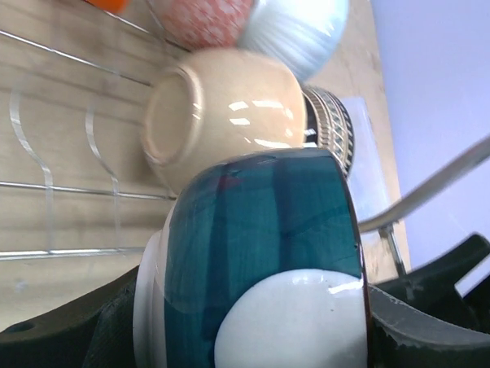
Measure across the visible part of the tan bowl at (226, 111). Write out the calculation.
Real size ≈ 10.3 cm
Edge pixels: (142, 139), (296, 81)
Apparent size = √((296 − 142)² + (139 − 81)²) = 165 px
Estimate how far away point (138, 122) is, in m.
0.290
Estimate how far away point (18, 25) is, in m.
0.230
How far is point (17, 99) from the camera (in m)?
0.224
